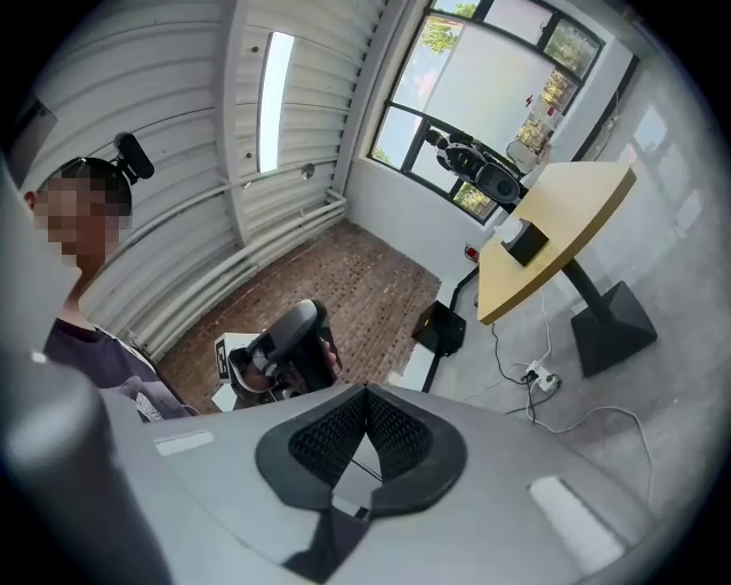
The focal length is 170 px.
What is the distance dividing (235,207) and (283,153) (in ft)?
2.88

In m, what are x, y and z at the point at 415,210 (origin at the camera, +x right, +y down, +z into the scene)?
(0.766, -1.324, 2.516)

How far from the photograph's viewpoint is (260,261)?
75.43 inches

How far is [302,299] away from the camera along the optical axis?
1981mm

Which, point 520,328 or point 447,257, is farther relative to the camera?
point 447,257

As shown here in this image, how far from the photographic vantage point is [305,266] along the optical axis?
2.26 m

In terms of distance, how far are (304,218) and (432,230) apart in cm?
193.2

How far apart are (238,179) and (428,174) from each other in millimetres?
2515

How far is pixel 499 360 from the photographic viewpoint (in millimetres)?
1102

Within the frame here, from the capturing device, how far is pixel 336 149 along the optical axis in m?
2.18

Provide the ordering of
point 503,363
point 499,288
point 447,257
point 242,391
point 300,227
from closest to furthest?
point 242,391
point 499,288
point 503,363
point 300,227
point 447,257

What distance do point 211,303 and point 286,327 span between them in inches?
81.33

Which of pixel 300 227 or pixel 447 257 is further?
pixel 447 257

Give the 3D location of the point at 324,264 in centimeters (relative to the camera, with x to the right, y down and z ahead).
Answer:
(-58.9, -42.7, 238.6)

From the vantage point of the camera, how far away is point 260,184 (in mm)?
1596

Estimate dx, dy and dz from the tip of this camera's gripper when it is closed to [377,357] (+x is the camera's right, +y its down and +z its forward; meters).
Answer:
(0.130, 0.648, 1.767)

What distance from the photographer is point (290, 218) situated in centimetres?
238.6

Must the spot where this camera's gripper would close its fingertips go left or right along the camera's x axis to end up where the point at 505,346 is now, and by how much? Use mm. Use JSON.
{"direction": "right", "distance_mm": 1115}

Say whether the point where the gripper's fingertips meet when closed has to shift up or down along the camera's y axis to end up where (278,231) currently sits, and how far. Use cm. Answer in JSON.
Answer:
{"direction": "up", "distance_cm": 83.1}

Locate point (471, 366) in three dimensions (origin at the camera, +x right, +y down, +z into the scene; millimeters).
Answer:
(968, 662, 1392)

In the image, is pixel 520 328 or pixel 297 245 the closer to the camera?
pixel 520 328

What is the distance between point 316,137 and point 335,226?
4.756ft

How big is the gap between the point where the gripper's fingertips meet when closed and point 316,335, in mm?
106

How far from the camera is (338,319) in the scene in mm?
1984

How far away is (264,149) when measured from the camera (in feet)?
3.48

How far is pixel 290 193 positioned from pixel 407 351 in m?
2.60

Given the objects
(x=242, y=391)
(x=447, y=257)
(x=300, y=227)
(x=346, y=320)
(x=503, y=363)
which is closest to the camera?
(x=242, y=391)
